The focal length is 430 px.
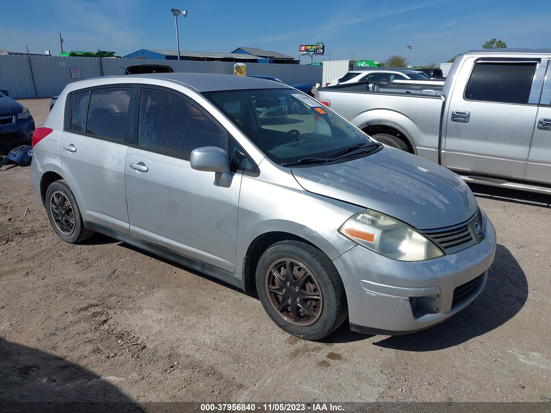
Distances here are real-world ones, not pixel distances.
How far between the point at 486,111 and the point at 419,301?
13.3 feet

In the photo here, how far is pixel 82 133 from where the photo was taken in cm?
425

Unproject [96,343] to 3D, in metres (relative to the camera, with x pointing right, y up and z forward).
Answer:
(-1.28, -0.99, 3.07)

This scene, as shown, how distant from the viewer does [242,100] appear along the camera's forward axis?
11.9 ft

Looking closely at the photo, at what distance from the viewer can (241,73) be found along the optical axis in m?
17.1

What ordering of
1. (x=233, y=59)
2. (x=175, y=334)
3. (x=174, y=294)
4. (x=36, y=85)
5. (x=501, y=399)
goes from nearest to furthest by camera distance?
(x=501, y=399)
(x=175, y=334)
(x=174, y=294)
(x=36, y=85)
(x=233, y=59)

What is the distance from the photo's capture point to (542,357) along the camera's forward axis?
2.89 meters

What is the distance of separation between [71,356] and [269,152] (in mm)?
1983

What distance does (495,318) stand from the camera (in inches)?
132

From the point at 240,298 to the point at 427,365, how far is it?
1.57 meters

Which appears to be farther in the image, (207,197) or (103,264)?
(103,264)

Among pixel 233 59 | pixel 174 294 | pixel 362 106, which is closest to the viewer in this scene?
pixel 174 294

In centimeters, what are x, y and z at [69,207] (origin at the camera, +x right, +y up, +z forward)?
(-220, -1, 455)

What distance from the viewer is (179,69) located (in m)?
35.4

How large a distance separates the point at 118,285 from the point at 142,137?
1.37 m

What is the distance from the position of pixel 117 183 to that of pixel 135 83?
92 centimetres

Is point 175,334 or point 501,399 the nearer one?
point 501,399

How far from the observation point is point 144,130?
373cm

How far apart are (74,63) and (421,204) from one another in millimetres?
32707

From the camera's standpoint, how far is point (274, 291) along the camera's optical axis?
307 centimetres

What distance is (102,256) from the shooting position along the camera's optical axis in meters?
4.52

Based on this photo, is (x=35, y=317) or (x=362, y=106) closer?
(x=35, y=317)

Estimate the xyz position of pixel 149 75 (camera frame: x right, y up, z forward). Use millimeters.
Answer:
(-1176, 1225, 3982)
